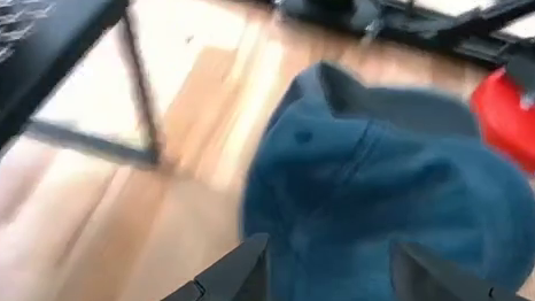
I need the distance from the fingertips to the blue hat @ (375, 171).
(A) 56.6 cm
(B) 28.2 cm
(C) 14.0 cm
C
